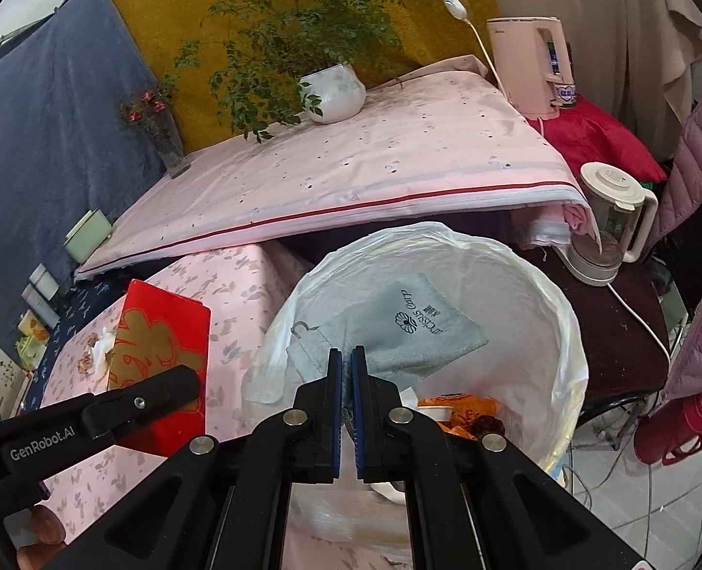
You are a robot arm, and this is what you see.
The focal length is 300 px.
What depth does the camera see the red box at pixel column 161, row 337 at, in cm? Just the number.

13.2

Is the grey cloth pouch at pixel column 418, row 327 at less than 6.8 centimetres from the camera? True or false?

False

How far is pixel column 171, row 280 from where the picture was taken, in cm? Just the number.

43.4

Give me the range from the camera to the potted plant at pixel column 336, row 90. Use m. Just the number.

0.577

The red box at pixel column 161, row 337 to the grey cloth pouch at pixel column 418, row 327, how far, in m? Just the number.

0.130

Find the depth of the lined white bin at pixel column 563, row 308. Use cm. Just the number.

17.0

